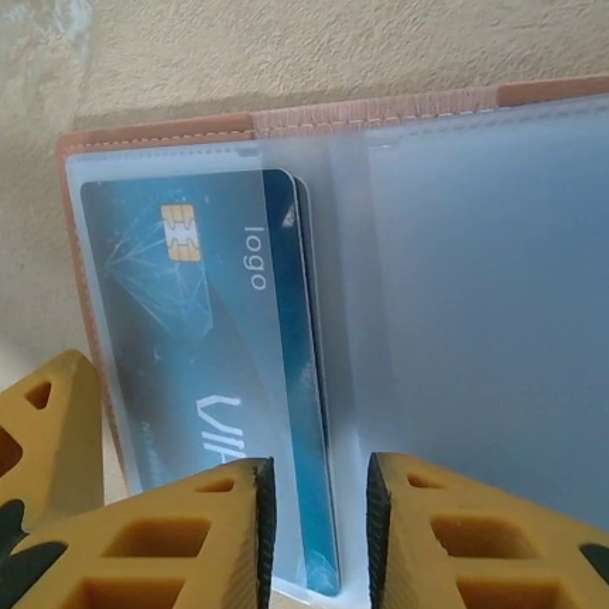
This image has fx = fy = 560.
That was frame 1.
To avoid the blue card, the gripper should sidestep right.
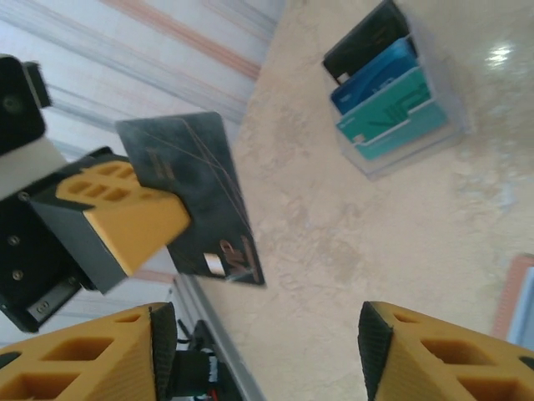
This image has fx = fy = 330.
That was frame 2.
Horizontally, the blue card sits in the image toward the right.
